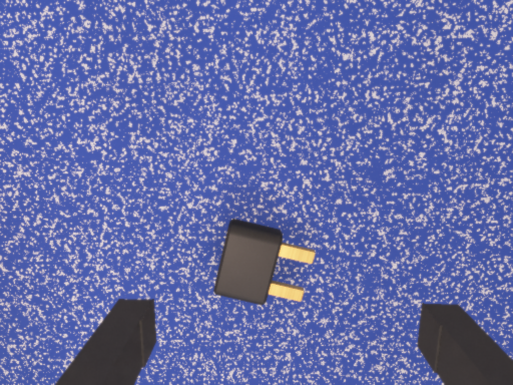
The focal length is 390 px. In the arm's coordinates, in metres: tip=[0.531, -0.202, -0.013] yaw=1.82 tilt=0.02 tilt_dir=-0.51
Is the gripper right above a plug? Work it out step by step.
Plug: pixel (255, 264)
Going straight down, the gripper lands at: (281, 262)
Error right in the image ≈ -0.014 m
Error up in the image ≈ 0.006 m
Image right, in the arm's axes = (cos(yaw), sin(yaw)) = (cos(1.82), sin(1.82)) = (-0.247, 0.969)
Image up, in the arm's axes = (-sin(yaw), cos(yaw)) = (-0.969, -0.247)
Move = error right × image right + error up × image up = -0.014 × (-0.247, 0.969) + 0.006 × (-0.969, -0.247) = (-0.002, -0.015) m
New position = tip + move = (0.531, -0.202) + (-0.002, -0.015) = (0.529, -0.217) m
Length of the move = √((-0.002)² + (-0.015)²) = 0.015 m
Lined up (within 0.02 m)? 0.015 < 0.02, so yes
